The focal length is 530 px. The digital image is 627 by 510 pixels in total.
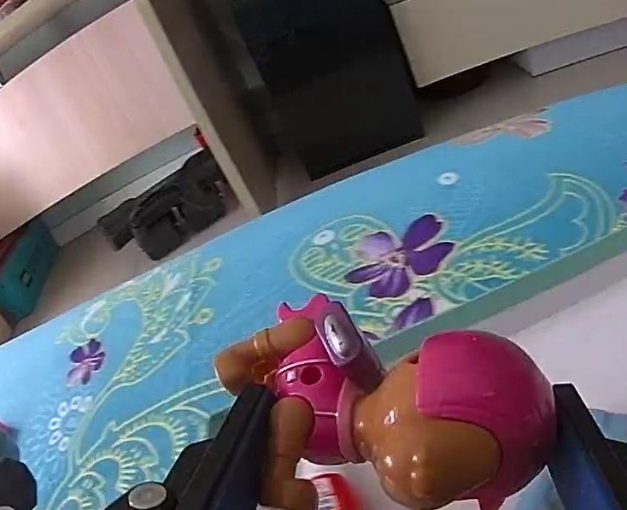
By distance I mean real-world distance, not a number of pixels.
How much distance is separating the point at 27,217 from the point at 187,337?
146.9 cm

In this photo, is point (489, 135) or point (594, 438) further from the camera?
point (489, 135)

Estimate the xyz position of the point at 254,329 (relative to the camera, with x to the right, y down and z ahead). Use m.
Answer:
(-0.037, 0.045, 0.321)

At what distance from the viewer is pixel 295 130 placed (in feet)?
4.152

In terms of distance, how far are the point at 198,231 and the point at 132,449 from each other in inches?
42.68

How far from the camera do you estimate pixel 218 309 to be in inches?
13.77

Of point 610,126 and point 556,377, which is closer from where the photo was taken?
point 556,377

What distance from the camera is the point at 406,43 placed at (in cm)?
117.8

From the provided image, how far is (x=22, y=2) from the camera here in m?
1.250

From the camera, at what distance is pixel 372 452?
3.82 inches

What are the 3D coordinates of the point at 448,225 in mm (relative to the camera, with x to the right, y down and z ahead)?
(82, -18, 312)

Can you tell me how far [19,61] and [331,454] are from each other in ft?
5.738

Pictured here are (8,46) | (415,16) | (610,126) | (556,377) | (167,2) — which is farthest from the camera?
(8,46)

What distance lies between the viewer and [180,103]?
4.536 ft

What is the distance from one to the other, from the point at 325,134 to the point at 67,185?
0.823 meters

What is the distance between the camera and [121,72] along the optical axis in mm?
1301

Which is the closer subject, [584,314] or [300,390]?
[300,390]

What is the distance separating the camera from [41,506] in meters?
0.288

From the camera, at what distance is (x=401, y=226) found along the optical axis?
330mm

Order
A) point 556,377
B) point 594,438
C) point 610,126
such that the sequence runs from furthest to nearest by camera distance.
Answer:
1. point 610,126
2. point 556,377
3. point 594,438

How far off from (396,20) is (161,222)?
74.5 centimetres

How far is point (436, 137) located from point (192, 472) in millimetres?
1279

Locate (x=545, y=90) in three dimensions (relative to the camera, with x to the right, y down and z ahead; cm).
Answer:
(60.1, -44.1, 123.9)
